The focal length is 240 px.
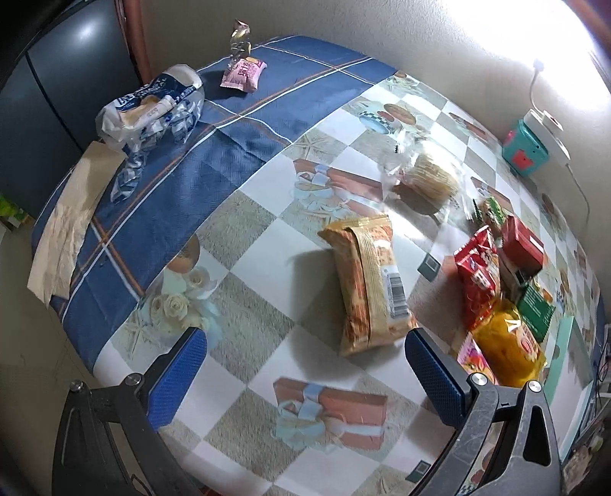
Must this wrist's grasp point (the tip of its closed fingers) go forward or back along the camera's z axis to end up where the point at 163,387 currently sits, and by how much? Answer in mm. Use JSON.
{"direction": "back", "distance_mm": 67}

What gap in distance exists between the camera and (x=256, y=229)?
0.192 m

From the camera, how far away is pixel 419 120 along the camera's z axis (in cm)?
27.6

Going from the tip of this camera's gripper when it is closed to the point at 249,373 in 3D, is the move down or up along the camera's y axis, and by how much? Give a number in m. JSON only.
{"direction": "down", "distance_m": 0.047}

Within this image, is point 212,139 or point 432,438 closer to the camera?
point 432,438

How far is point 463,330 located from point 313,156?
0.231 meters

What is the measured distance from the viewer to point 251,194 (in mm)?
203

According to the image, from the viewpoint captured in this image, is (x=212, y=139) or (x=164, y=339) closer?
(x=164, y=339)

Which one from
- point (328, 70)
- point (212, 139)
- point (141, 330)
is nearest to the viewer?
point (141, 330)

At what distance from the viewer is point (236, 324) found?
0.547 ft

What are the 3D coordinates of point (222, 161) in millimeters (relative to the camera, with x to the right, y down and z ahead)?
(-83, -102, 213)

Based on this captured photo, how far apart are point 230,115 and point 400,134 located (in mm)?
217

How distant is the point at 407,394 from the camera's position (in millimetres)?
159

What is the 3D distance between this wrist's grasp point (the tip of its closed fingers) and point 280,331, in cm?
4.5

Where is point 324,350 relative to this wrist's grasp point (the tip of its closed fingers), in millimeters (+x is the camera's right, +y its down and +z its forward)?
(15, 31, 36)

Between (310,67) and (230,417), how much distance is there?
48.4 cm

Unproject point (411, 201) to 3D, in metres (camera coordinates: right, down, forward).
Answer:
(0.112, -0.063, 0.220)

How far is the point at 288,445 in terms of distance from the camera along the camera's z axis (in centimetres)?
13.8

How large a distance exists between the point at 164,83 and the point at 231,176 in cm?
21.2

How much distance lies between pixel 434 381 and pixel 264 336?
4.83 inches

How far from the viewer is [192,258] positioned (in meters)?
0.179

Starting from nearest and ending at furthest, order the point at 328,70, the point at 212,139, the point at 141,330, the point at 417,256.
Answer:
1. the point at 141,330
2. the point at 417,256
3. the point at 212,139
4. the point at 328,70

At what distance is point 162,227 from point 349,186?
18.2cm

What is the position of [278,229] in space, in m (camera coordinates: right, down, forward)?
(-0.021, -0.028, 0.195)

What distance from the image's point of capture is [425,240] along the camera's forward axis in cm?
20.7

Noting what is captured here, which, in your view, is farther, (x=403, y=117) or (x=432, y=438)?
(x=403, y=117)

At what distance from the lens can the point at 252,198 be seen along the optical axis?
0.662ft
